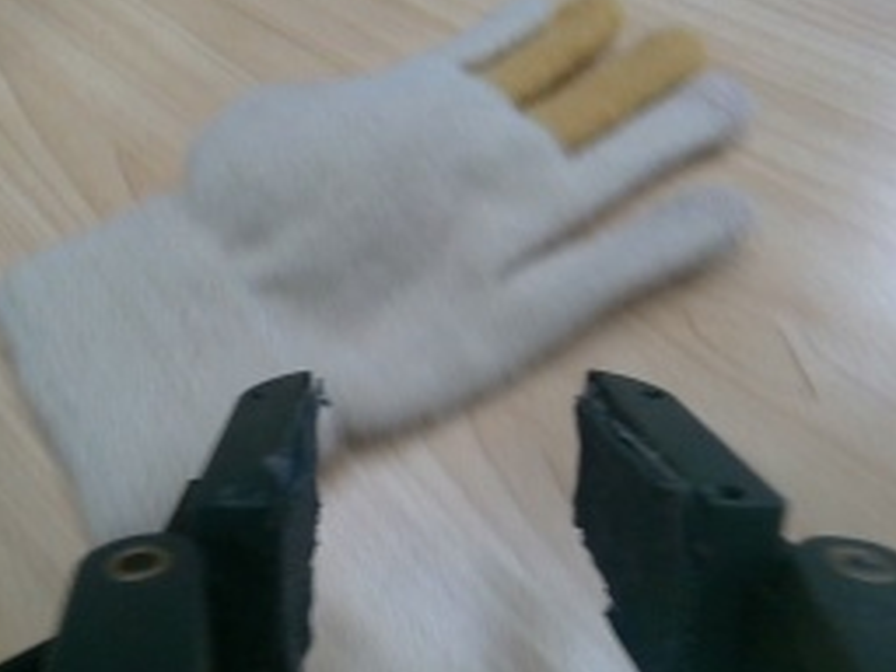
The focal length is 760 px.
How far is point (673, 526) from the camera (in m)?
0.075
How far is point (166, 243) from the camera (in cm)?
19.4
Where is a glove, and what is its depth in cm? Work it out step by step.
Pixel: (362, 253)
Edges: (21, 386), (744, 92)
Size in pixels = sqrt((744 - 21)^2 + (386 - 92)^2) = 780 px
Actual size: about 20.6 cm
Distance = focal length * actual size / size in pixels = 760 * 20.6 / 780 = 20.1 cm
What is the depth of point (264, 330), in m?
0.179
